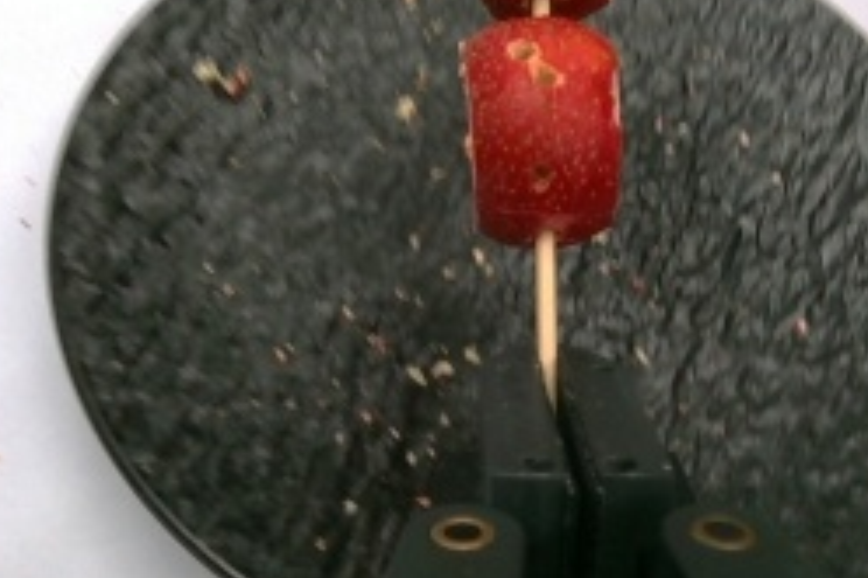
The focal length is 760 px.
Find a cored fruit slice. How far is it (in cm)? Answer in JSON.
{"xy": [540, 64], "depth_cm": 9.5}
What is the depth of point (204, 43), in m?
0.181
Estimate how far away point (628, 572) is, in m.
0.078
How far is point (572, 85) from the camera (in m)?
0.095
